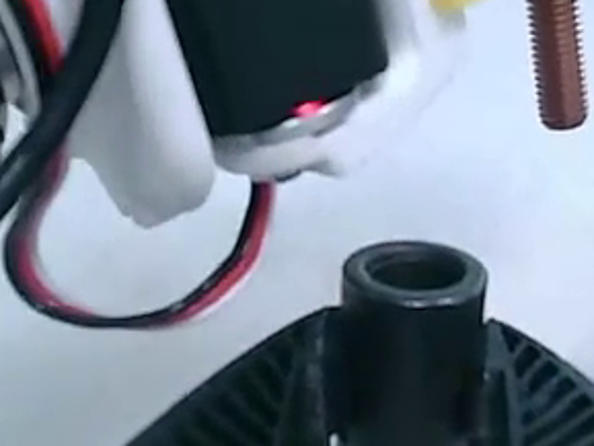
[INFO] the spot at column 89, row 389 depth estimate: 0.24m.
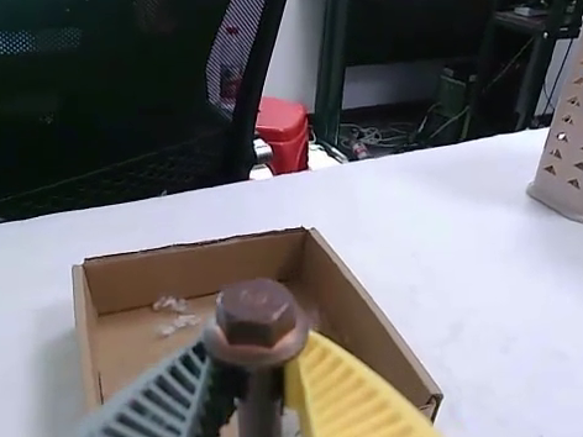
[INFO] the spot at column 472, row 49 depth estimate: 2.35m.
